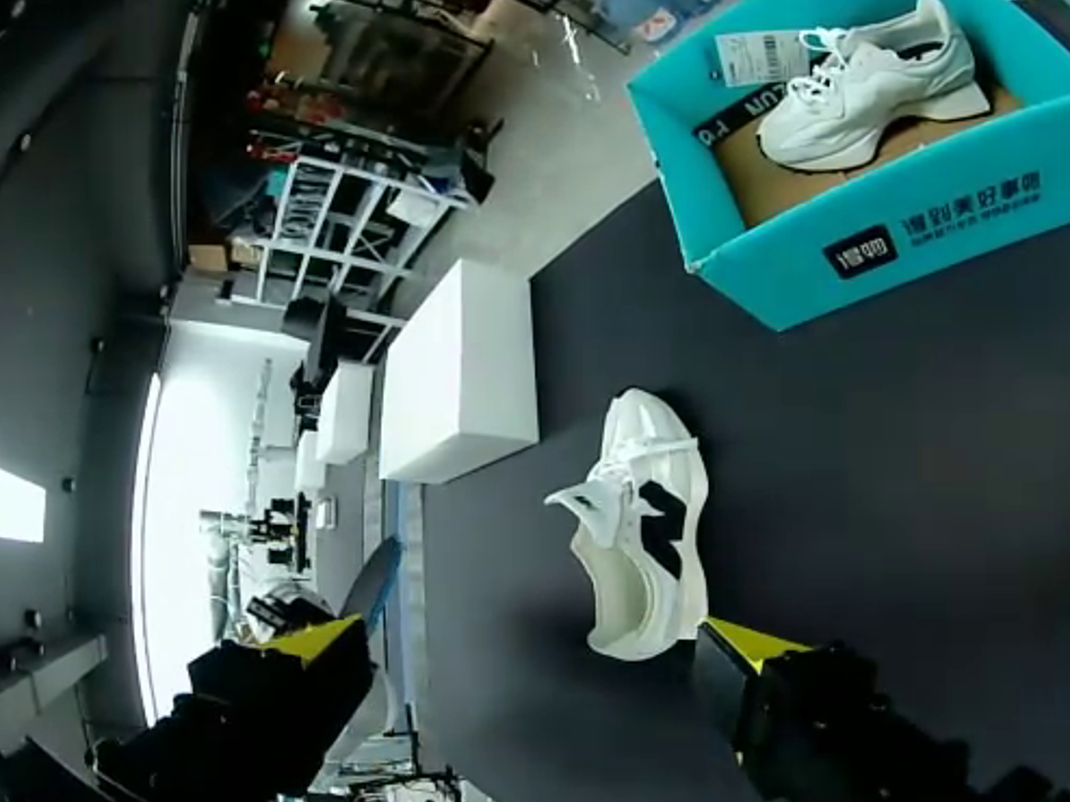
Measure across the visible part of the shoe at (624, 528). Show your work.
Physical span ~ 14.1 cm
Edge pixels: (572, 544), (703, 504)
Span in the image = sqrt((703 - 572)**2 + (544 - 504)**2) = 137 px
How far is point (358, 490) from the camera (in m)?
1.653
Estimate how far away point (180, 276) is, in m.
3.647
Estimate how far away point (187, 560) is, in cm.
339.6
